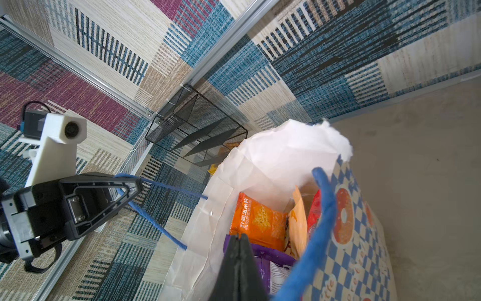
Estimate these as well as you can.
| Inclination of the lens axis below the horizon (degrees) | 32 degrees |
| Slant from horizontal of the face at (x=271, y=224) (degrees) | 75 degrees |
